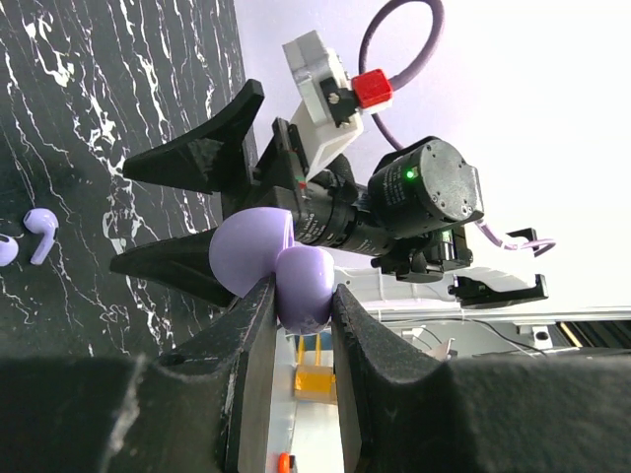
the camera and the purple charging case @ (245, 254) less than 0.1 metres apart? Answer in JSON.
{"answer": false}
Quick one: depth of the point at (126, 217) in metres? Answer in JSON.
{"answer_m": 0.326}
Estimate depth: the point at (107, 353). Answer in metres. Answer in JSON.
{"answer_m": 0.290}
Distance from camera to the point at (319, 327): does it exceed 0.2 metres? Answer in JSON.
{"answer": false}
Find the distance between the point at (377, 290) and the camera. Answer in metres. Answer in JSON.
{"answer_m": 0.590}
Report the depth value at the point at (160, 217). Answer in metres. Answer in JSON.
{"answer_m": 0.383}
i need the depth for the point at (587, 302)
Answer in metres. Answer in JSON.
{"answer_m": 0.926}
